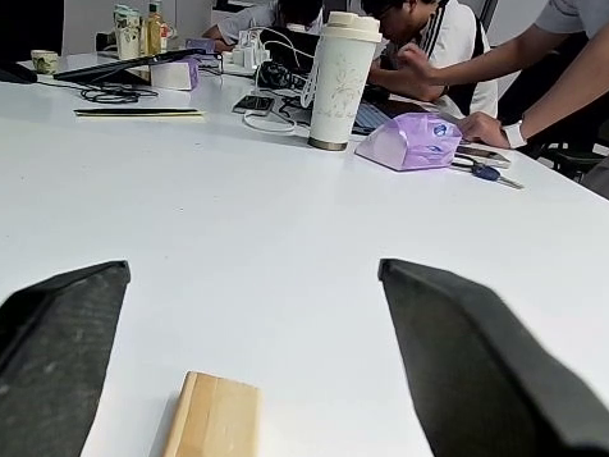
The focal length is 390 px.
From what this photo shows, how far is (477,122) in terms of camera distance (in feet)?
2.810

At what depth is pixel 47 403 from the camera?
0.194 ft

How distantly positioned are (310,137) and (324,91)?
0.071 meters

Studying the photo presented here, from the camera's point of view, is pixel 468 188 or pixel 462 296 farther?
pixel 468 188

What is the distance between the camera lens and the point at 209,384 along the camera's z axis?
153mm

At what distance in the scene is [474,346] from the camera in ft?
0.207

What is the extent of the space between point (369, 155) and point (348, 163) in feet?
0.160

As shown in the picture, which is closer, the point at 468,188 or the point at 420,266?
the point at 420,266

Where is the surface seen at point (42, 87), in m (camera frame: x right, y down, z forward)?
(-0.479, -0.258, 0.687)

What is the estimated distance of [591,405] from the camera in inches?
2.13

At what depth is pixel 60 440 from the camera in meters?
0.062

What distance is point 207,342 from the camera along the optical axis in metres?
0.211

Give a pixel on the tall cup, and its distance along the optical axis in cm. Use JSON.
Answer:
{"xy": [342, 80], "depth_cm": 57.8}

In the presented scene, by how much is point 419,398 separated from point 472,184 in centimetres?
52.9

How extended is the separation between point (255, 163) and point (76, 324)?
1.459 feet

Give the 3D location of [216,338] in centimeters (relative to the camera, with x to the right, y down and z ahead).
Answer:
(-5.0, 6.3, 21.5)

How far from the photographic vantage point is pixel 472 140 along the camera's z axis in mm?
854

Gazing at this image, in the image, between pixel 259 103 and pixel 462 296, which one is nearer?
pixel 462 296
